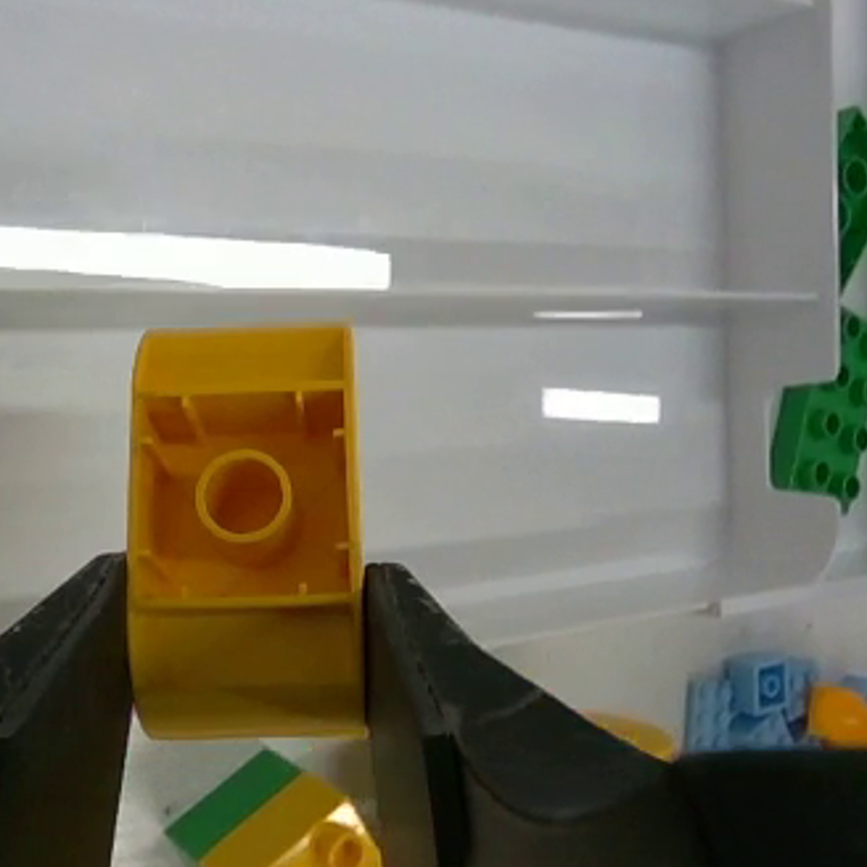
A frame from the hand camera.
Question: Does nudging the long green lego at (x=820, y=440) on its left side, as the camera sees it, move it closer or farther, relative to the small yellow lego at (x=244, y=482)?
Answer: Farther.

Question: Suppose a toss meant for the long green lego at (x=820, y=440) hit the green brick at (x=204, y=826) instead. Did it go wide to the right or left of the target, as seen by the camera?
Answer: Left.

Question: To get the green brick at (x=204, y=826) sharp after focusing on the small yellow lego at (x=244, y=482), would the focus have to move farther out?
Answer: Yes.

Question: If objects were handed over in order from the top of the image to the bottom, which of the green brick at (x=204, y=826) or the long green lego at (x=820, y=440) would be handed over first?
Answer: The long green lego.

